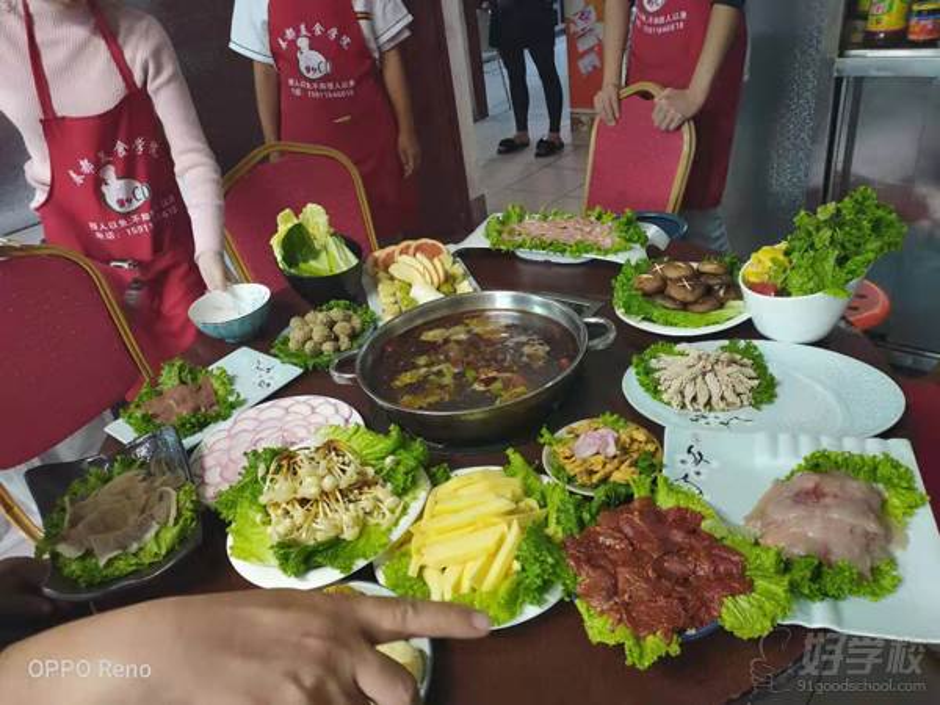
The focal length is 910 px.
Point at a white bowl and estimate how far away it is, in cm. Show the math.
Pixel: (795, 314)
Endpoints: (748, 312), (842, 314)
Size in pixels = √((842 - 748)² + (314 - 312)²) = 94 px
Physical size ≈ 13.8 cm
Depth = focal length × physical size / size in pixels = 910 × 13.8 / 94 = 133.6 cm
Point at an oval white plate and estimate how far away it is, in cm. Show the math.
Pixel: (799, 397)
Endpoints: (627, 400), (903, 394)
Size in pixels = √((903 - 627)² + (400 - 394)²) = 276 px
Physical size ≈ 37.4 cm
Depth = focal length × physical size / size in pixels = 910 × 37.4 / 276 = 123.3 cm
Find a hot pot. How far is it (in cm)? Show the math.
Pixel: (492, 414)
Endpoints: (339, 383), (611, 342)
Size in pixels = √((611 - 339)² + (383 - 342)²) = 275 px
Physical size ≈ 36.7 cm
Depth = focal length × physical size / size in pixels = 910 × 36.7 / 275 = 121.4 cm
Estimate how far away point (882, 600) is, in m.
0.95
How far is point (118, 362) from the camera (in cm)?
181.3
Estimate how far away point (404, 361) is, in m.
1.40
